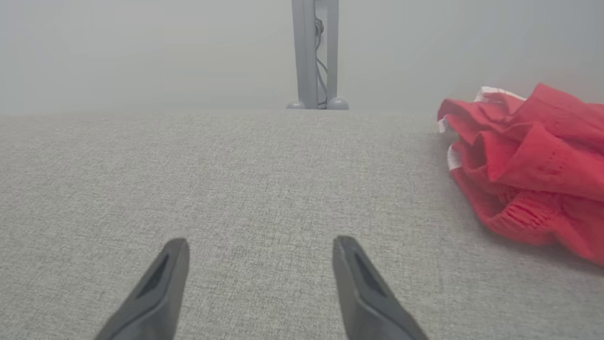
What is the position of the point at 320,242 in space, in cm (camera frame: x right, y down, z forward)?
(1.0, 4.0, 19.4)

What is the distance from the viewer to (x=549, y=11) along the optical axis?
0.563m

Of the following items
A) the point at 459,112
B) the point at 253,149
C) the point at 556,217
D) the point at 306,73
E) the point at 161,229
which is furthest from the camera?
the point at 306,73

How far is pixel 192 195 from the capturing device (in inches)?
9.19

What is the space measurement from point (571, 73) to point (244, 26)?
51.3cm

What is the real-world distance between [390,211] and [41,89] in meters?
0.863

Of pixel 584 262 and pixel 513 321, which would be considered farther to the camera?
pixel 584 262

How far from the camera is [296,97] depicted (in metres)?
0.691

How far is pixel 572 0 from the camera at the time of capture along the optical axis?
55.1 centimetres

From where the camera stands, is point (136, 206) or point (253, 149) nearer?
point (136, 206)

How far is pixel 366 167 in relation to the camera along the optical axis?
25.8cm

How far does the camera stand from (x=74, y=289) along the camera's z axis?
6.67 inches

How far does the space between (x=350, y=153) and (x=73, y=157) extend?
0.235 meters

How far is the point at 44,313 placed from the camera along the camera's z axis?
15.8cm

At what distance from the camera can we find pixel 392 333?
0.231ft

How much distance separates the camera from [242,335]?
14.7 centimetres

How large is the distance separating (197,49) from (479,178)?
1.930 feet

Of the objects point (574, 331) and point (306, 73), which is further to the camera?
point (306, 73)

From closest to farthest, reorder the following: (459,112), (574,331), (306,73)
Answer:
1. (574,331)
2. (459,112)
3. (306,73)

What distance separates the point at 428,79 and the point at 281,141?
1.404 feet

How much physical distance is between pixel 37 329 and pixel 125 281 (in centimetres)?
4.6

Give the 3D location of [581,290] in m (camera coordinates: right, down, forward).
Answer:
(0.123, 0.054, 0.165)

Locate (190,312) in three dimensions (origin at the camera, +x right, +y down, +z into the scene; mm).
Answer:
(-52, 67, 157)
